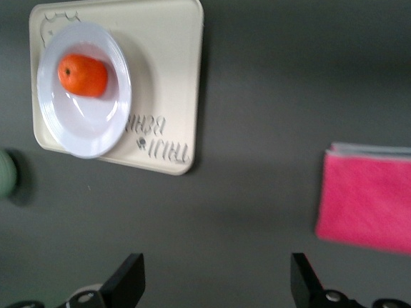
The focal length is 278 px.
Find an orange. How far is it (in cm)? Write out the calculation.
Location: (83, 74)
Edges: (77, 95), (87, 56)
Size in the image = sqrt((87 - 77)**2 + (95 - 56)**2) = 40 px
Physical size ~ 6.6 cm
Depth = focal length * physical size / size in the image = 278 * 6.6 / 40 = 45.9 cm
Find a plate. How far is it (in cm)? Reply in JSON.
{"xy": [92, 126], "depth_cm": 51.0}
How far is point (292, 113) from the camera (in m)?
0.365
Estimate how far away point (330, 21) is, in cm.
33.2
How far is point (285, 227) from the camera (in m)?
0.389
